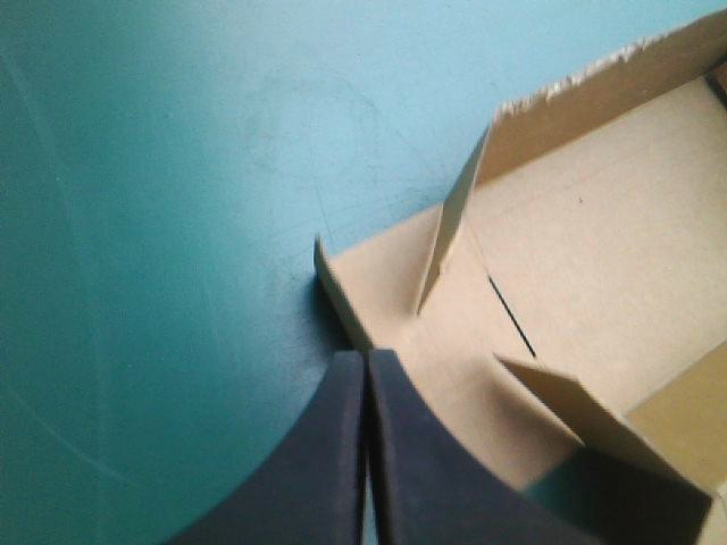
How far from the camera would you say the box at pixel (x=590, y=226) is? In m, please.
approximately 0.404 m
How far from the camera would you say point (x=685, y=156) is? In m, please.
approximately 0.430 m
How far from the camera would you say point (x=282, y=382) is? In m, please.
approximately 0.354 m
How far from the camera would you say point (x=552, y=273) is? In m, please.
approximately 0.391 m
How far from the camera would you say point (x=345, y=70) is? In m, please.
approximately 0.415 m
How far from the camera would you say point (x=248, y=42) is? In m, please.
approximately 0.409 m
